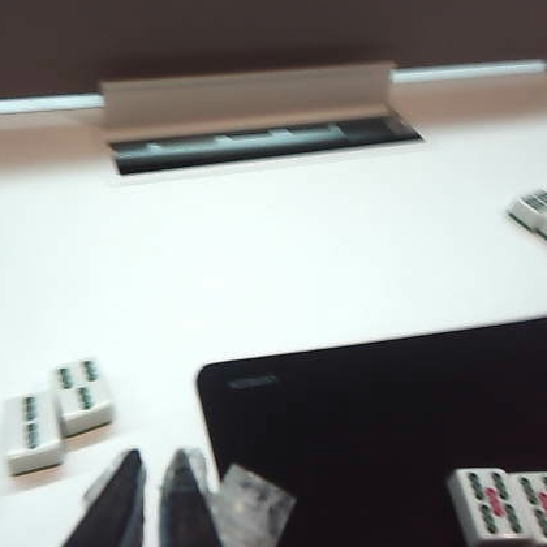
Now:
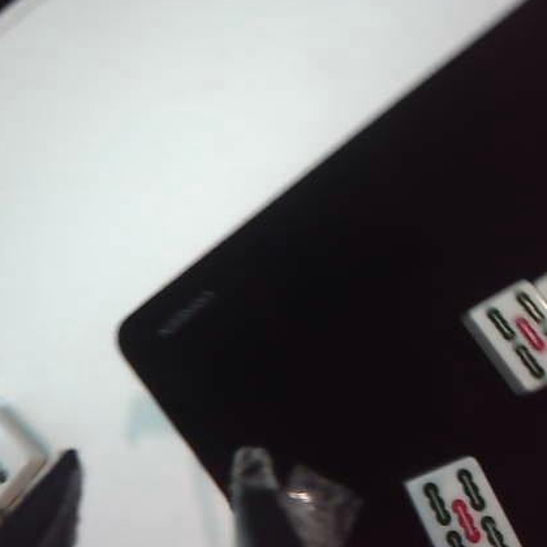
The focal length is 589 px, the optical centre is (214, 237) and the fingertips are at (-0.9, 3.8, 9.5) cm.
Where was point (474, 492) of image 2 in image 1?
out of view
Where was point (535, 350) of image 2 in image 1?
[495, 514]
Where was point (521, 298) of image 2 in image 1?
[495, 477]
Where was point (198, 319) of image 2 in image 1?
[259, 389]
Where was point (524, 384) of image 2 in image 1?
[478, 531]
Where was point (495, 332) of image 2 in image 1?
[469, 489]
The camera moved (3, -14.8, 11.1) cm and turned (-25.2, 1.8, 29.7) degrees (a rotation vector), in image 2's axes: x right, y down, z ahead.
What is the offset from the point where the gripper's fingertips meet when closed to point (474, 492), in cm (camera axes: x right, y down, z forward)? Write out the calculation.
Same point in image 1: out of view, so can't triangulate
Estimated depth ≈ 26.1 cm
Right of the camera ≈ 11.4 cm
Down from the camera ≈ 11.2 cm
Offset = (right, down, depth) - fingertips = (11.4, 11.2, 26.1) - (-0.9, 3.8, 9.5) = (12.3, 7.4, 16.6) cm
Between the fingers? no
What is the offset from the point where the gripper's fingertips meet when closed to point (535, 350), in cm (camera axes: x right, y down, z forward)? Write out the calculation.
Same point in image 1: (495, 514)
Lens distortion: small
Corrected for the turn = (495, 514) rotated by (25.2, -1.8, -29.7) degrees = (490, 90)
Parallax in y = 90 - 350 = -260 px
Pixels from centre = 90 - 237 = -147 px
Depth = (focal length × move down - pixels from centre × move ahead) / parallax = (589 × (-14.8) - (-147) × 11.1) / (-260) = (-8717.2 - (-1631.7)) / (-260) = -7085.5 / (-260) = 27.3 cm
Right of the camera = (x - centre x) × depth / focal length = (535 - 214) × 27.3 / 589 = 14.9 cm
Down from the camera = (y - centre y) × depth / focal length = (350 - 237) × 27.3 / 589 = 5.2 cm
Offset = (right, down, depth) - fingertips = (14.9, 5.2, 27.3) - (-0.9, 3.8, 9.5) = (15.8, 1.4, 17.8) cm
Between the fingers? no
